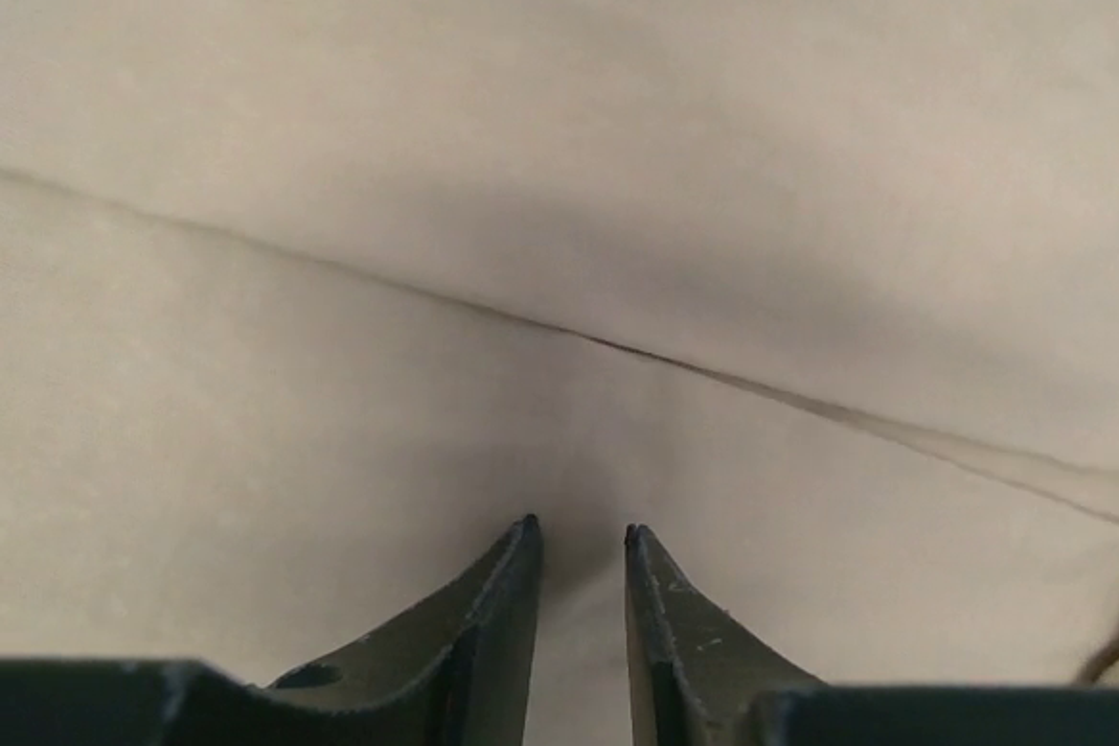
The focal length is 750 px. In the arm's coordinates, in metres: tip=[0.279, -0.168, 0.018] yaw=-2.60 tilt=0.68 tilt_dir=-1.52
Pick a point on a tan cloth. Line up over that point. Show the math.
Tan cloth: at (922, 215)
Where the gripper would land: (572, 528)
Error right in the picture ≈ 0.079 m
Error up in the picture ≈ 0.063 m
Picture right, in the arm's axes = (cos(yaw), sin(yaw)) = (cos(-2.60), sin(-2.60)) = (-0.857, -0.516)
Picture up, in the arm's axes = (-sin(yaw), cos(yaw)) = (0.516, -0.857)
Move = error right * picture right + error up * picture up = 0.079 * (-0.857, -0.516) + 0.063 * (0.516, -0.857) = (-0.035, -0.095) m
New position = tip + move = (0.279, -0.168) + (-0.035, -0.095) = (0.244, -0.263) m
Distance to move = sqrt((-0.035)^2 + (-0.095)^2) = 0.101 m
Lined up before the move (within 0.02 m)? 0.101 >= 0.02, so no
